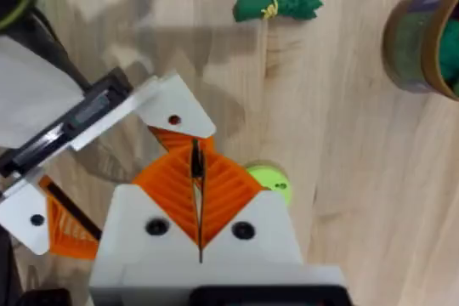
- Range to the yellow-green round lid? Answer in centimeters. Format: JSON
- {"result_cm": 42.9}
